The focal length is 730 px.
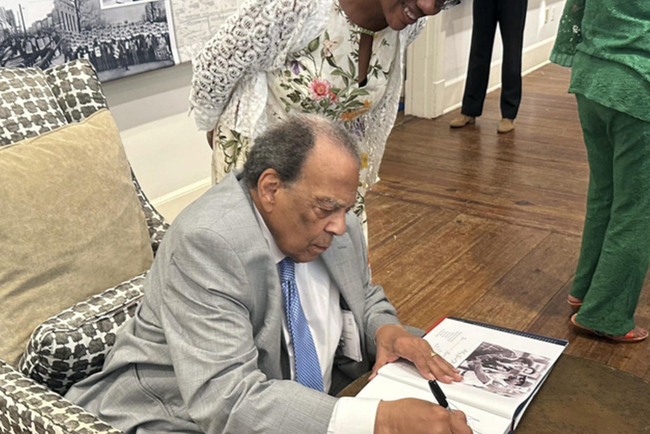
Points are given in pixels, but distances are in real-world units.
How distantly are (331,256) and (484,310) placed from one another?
1.34m

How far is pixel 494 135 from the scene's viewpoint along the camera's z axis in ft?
15.5

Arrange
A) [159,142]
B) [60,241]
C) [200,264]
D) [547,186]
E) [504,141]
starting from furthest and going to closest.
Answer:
[504,141] > [547,186] > [159,142] > [60,241] > [200,264]

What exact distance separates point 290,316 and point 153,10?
1.87 metres

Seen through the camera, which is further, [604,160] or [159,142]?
[159,142]

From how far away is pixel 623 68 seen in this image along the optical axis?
6.66ft

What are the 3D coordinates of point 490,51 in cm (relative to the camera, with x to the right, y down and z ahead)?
(106, -105, 472)

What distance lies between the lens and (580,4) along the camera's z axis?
2247mm

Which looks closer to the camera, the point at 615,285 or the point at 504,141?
the point at 615,285

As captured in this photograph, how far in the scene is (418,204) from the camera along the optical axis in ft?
12.0

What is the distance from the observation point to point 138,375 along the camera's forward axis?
141 centimetres

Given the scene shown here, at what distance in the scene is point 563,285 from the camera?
2.87 metres

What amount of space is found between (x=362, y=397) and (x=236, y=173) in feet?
1.65

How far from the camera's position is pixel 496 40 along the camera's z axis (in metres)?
5.75

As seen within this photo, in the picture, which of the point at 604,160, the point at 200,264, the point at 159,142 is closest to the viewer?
the point at 200,264

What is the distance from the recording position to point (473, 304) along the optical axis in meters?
2.72

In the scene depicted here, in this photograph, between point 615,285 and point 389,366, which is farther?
point 615,285

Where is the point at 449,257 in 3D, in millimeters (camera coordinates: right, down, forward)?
(534, 176, 3105)

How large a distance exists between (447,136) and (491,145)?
32 cm

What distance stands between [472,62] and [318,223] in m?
3.69

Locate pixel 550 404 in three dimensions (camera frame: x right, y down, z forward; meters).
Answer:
(0.41, 0.34, 1.29)

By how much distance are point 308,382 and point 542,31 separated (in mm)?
5792

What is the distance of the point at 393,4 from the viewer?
160 cm
